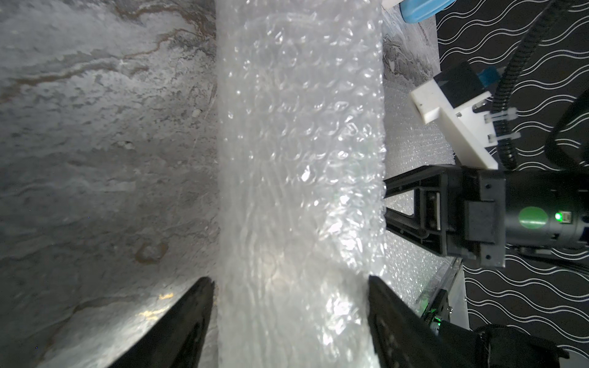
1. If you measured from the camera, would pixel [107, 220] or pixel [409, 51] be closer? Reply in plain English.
Pixel [107, 220], it seems.
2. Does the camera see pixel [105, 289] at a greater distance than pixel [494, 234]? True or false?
False
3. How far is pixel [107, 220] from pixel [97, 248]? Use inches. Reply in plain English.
roughly 0.5 inches
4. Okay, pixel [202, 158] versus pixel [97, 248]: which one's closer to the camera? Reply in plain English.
Pixel [97, 248] is closer to the camera.
